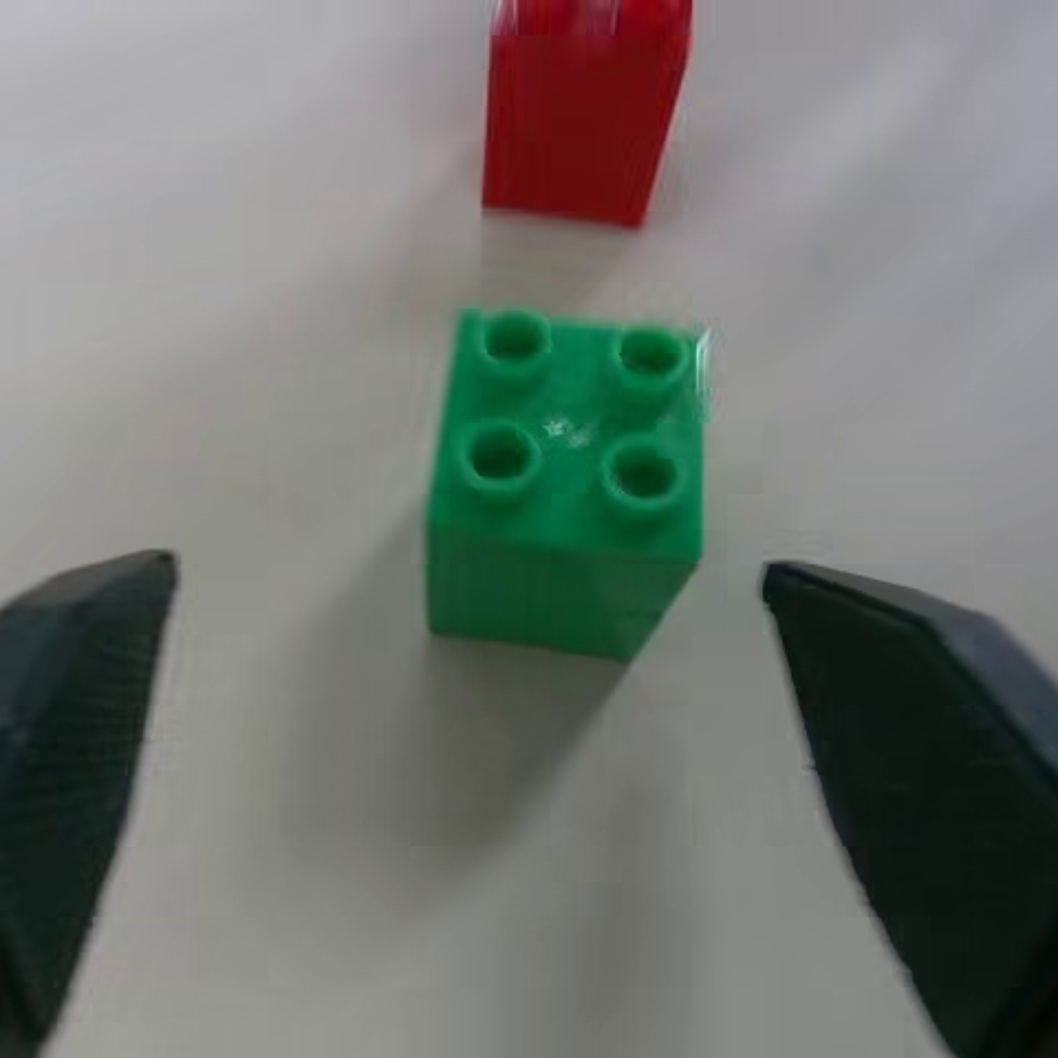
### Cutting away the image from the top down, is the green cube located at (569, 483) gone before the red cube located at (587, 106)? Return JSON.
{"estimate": "no"}

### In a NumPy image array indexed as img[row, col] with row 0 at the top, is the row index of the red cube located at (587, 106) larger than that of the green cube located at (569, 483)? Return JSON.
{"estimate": "no"}

